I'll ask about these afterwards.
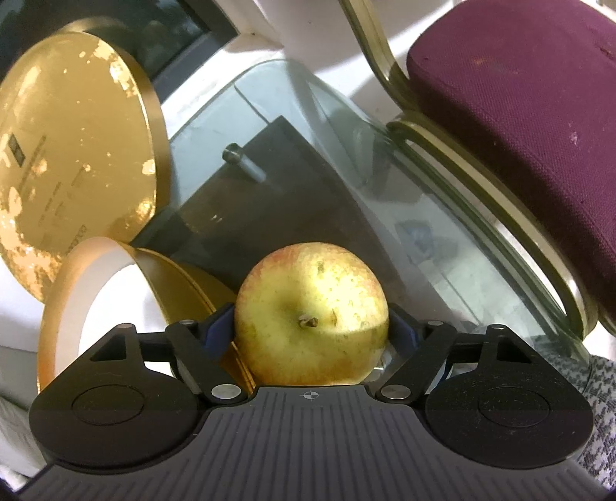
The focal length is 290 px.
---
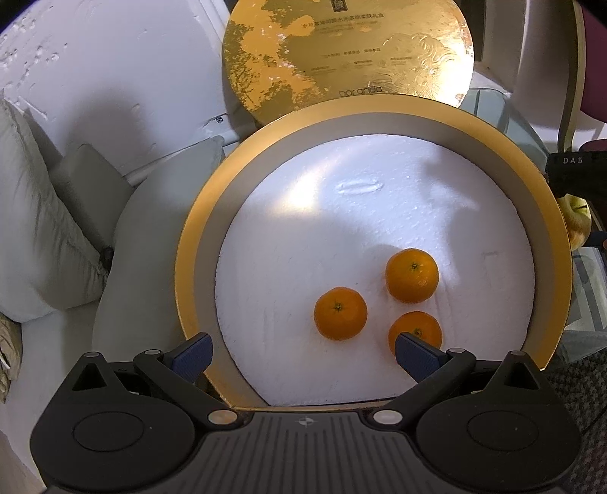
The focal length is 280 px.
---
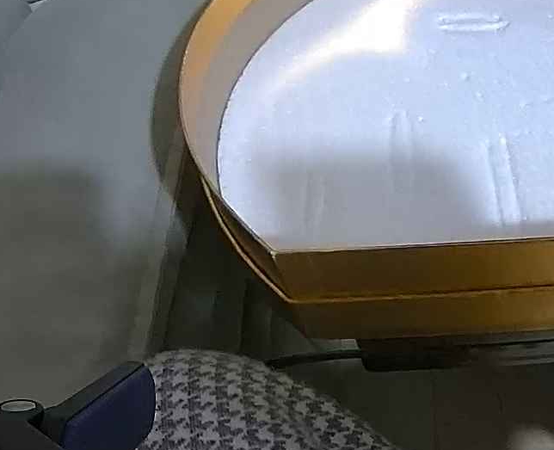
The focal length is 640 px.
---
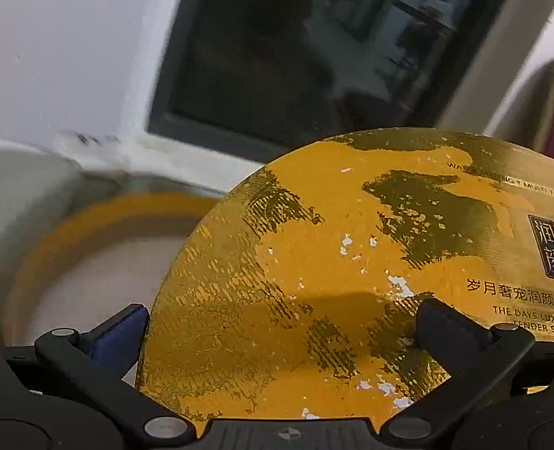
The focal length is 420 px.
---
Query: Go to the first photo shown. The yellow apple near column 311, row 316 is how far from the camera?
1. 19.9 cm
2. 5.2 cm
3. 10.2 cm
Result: 3
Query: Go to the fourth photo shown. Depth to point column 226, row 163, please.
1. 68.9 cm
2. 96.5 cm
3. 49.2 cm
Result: 1
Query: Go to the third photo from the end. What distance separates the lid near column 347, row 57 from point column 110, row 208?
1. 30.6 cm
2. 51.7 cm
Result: 2
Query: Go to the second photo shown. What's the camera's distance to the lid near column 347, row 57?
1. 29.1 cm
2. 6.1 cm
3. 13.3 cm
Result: 1
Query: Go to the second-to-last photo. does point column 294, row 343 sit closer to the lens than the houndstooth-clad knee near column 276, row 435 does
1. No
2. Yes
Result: 1
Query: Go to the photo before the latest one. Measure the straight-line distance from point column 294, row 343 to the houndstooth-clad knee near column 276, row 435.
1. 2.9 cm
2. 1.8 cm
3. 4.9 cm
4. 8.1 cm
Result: 4
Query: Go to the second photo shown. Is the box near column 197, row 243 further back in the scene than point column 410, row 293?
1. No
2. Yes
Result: 2
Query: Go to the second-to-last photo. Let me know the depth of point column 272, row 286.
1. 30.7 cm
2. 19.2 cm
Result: 1
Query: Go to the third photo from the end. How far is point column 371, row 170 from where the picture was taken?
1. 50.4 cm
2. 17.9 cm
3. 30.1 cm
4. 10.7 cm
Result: 3
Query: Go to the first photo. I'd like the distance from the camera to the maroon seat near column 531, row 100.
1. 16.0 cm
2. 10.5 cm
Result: 1
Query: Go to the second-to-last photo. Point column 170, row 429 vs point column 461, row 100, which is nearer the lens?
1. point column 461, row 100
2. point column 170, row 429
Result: 2
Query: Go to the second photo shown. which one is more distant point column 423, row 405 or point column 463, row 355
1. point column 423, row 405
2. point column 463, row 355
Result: 2
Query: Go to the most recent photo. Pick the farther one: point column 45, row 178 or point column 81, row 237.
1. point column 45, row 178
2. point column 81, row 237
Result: 1
